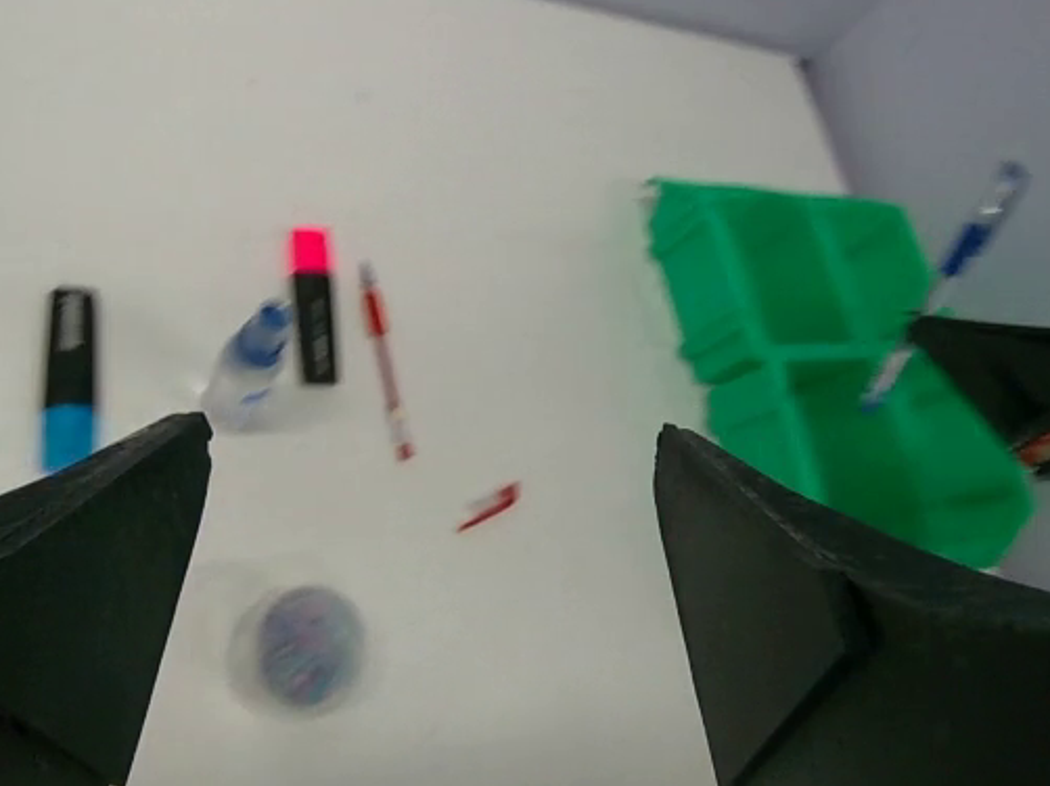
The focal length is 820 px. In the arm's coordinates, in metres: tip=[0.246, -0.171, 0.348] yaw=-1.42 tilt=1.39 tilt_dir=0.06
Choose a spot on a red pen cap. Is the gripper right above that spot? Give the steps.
Red pen cap: at (308, 245)
Going straight down, the gripper lands at: (156, 655)
Error right in the image ≈ 0.047 m
Error up in the image ≈ 0.251 m
Image right, in the arm's axes = (cos(yaw), sin(yaw)) = (cos(-1.42), sin(-1.42)) = (0.150, -0.989)
Image up, in the arm's axes = (-sin(yaw), cos(yaw)) = (0.989, 0.150)
Move = error right × image right + error up × image up = 0.047 × (0.150, -0.989) + 0.251 × (0.989, 0.150) = (0.255, -0.009) m
Goal = tip + move = (0.246, -0.171) + (0.255, -0.009) = (0.501, -0.180) m
Length of the move = √(0.255² + (-0.009)²) = 0.255 m
Lined up (within 0.02 m)? 0.255 ≥ 0.02, so no
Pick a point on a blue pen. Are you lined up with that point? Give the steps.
Blue pen: at (885, 381)
Going straight down, the gripper lands at: (156, 655)
Error right in the image ≈ 0.341 m
Error up in the image ≈ 0.147 m
Image right, in the arm's axes = (cos(yaw), sin(yaw)) = (cos(-1.42), sin(-1.42)) = (0.150, -0.989)
Image up, in the arm's axes = (-sin(yaw), cos(yaw)) = (0.989, 0.150)
Move = error right × image right + error up × image up = 0.341 × (0.150, -0.989) + 0.147 × (0.989, 0.150) = (0.197, -0.315) m
Goal = tip + move = (0.246, -0.171) + (0.197, -0.315) = (0.443, -0.486) m
Length of the move = √(0.197² + (-0.315)²) = 0.372 m
Lined up (within 0.02 m)? 0.372 ≥ 0.02, so no
